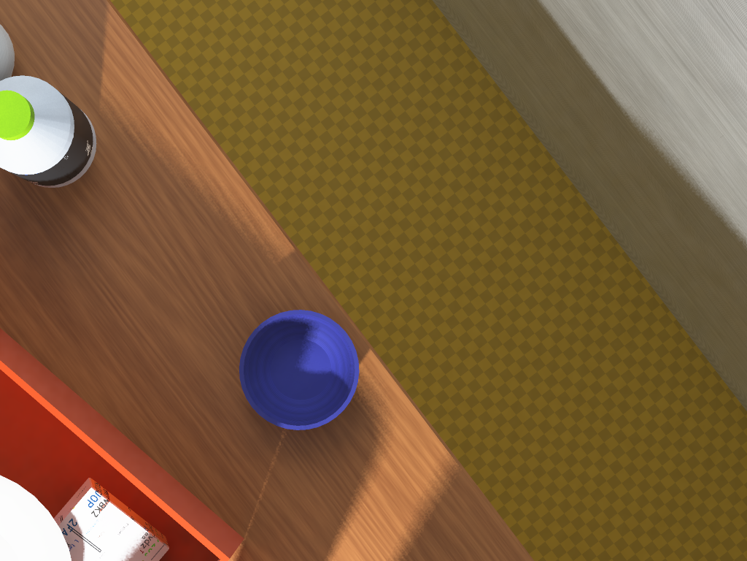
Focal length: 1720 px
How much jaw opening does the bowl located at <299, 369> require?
~82 millimetres
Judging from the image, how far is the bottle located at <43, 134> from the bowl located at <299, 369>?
~251 millimetres
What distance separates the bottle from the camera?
~1108 millimetres
